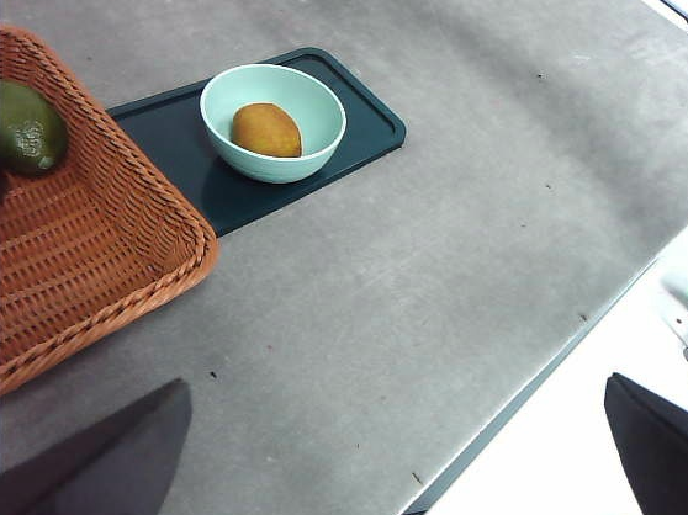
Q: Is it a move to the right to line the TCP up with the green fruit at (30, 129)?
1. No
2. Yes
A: 1. No
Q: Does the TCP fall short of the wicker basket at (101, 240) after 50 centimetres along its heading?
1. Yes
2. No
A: 2. No
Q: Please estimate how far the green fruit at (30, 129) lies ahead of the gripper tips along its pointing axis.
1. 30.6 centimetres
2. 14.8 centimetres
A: 1. 30.6 centimetres
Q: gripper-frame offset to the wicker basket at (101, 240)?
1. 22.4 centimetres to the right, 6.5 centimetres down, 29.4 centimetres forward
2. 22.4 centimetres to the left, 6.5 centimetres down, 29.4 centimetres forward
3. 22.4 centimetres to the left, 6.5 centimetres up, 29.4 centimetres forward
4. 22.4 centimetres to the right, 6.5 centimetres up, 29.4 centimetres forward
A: 2. 22.4 centimetres to the left, 6.5 centimetres down, 29.4 centimetres forward
